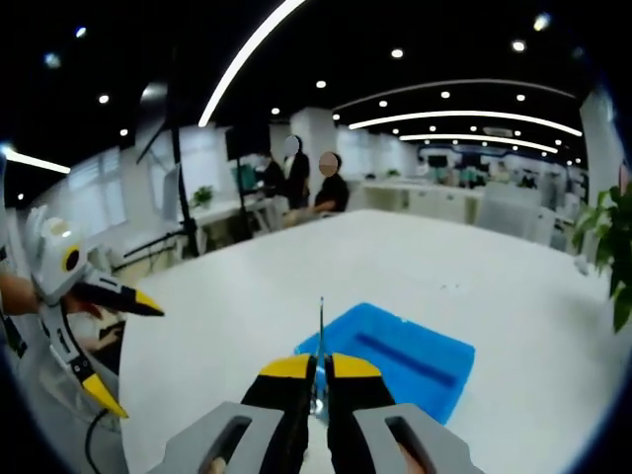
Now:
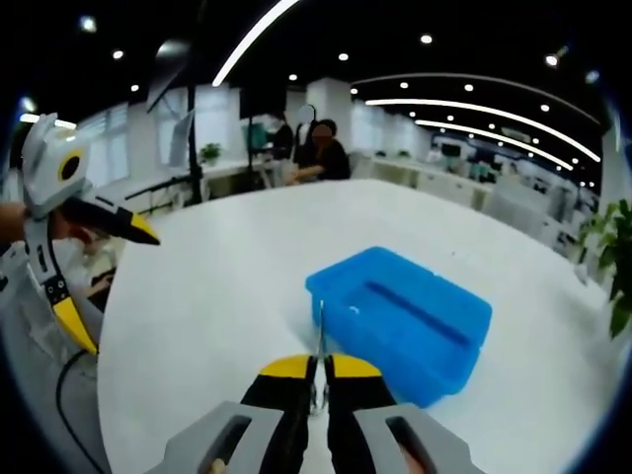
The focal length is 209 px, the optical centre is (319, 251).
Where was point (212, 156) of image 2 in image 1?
[206, 199]
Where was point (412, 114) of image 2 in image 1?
[395, 131]
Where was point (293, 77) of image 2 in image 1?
[276, 111]
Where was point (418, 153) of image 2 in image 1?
[406, 169]
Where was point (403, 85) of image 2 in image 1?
[382, 103]
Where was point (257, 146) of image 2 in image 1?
[247, 187]
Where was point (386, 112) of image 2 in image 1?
[370, 133]
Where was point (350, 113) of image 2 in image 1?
[335, 140]
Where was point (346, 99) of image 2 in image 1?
[329, 126]
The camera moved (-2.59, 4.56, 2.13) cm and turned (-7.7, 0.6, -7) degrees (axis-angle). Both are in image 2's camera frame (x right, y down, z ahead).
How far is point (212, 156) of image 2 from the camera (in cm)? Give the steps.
In image 1: (206, 199)
Lens distortion: too large to triangulate
Depth ≈ 248.9 cm
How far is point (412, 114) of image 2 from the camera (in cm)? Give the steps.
In image 1: (395, 131)
Lens distortion: too large to triangulate
Depth ≈ 397.7 cm
